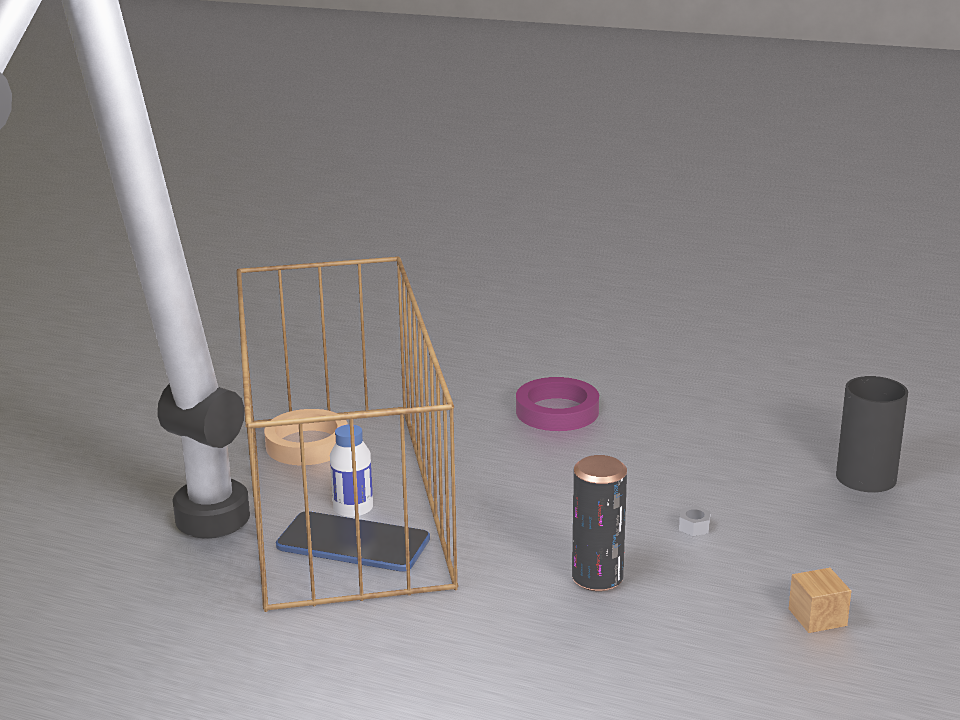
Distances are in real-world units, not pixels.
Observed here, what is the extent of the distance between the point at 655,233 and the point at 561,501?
2.987ft

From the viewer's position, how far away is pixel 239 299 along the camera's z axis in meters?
1.588

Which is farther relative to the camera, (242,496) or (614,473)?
(242,496)

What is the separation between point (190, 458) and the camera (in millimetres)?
1502

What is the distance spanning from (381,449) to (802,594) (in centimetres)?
56.8

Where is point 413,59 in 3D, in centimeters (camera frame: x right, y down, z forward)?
(-17.2, -77.5, 360.0)

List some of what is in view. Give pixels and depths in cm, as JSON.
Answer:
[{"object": "nut", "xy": [694, 521], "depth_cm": 151.1}, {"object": "phone", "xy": [342, 541], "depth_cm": 150.1}]

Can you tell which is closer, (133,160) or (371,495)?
(133,160)

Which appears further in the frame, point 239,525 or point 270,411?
point 270,411

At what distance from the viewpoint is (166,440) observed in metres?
1.732

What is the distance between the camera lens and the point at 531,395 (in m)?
1.801

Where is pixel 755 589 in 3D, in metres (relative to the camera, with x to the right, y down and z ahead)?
(0.281, 0.234, 1.423)

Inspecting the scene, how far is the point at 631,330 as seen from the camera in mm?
2018

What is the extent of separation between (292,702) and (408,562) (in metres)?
0.198

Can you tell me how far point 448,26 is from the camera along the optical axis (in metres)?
3.968

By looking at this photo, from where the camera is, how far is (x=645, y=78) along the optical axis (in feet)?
11.101

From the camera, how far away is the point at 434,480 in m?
1.528

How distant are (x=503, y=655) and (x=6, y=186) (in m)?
1.746
